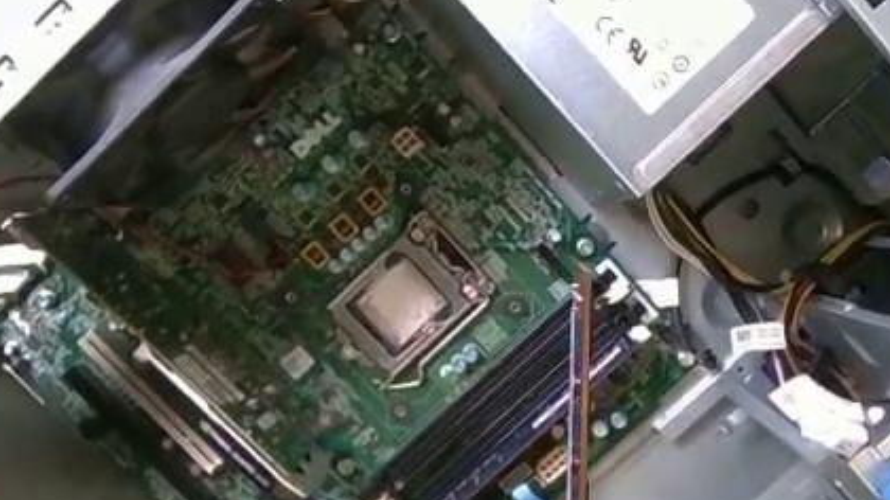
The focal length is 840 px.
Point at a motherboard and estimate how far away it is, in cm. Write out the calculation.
Location: (308, 304)
Edges: (151, 483), (522, 150)
Size in the image = sqrt((522 - 151)^2 + (483 - 150)^2) = 499 px
Actual size: about 24.0 cm
Distance from the camera = focal length * actual size / size in the image = 840 * 24.0 / 499 = 40.4 cm
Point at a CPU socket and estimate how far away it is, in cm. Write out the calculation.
Location: (424, 289)
Edges: (363, 352), (462, 250)
Size in the image = sqrt((462 - 363)^2 + (352 - 250)^2) = 142 px
Actual size: about 6.7 cm
Distance from the camera = focal length * actual size / size in the image = 840 * 6.7 / 142 = 39.6 cm
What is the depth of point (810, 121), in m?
0.390
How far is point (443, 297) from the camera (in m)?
0.391
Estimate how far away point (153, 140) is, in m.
0.276
